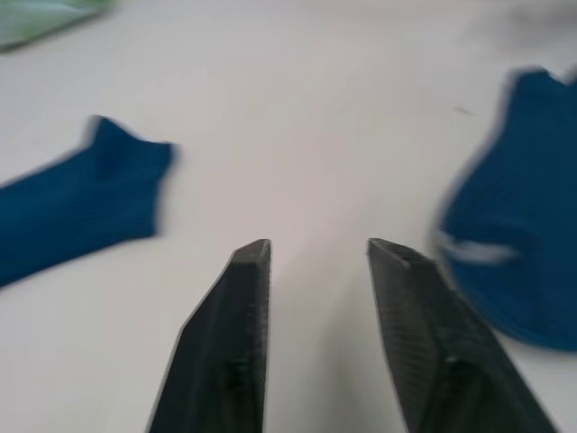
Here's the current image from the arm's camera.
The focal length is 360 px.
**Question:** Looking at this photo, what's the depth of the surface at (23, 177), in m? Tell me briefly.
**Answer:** Depth: 0.227 metres.

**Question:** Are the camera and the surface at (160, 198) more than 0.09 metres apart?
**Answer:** yes

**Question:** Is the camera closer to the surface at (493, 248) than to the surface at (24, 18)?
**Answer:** yes

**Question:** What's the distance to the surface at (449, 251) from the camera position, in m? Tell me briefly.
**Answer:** 0.150 metres, roughly.

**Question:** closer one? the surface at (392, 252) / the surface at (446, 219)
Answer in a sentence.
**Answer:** The surface at (392, 252) is closer.

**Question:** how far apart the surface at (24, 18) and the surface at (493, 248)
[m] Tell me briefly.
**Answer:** 0.460 metres

